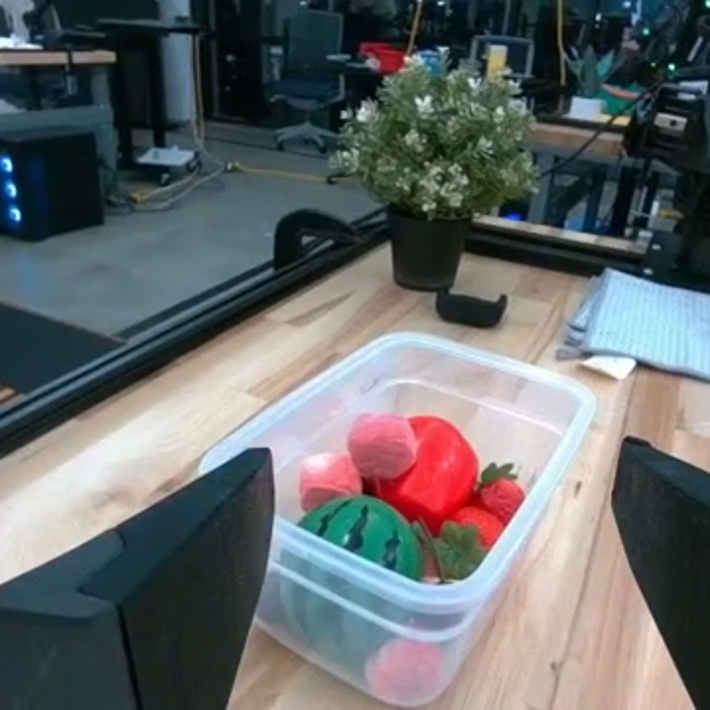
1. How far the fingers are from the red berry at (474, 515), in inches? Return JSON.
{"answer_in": 7.4}
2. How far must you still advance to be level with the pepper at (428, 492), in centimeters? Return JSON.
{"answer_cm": 15.4}
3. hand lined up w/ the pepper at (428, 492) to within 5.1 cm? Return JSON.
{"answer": false}
